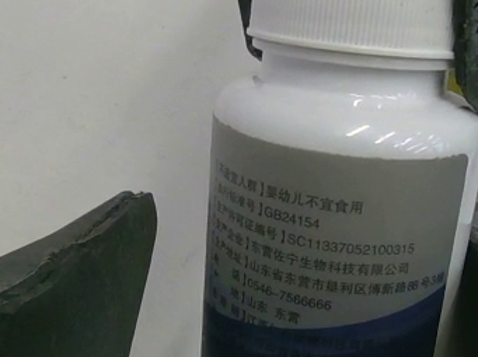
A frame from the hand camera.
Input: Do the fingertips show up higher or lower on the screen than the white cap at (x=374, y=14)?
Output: Lower.
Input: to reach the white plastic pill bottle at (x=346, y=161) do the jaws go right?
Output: Yes.
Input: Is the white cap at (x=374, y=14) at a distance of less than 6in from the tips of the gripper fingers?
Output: Yes.
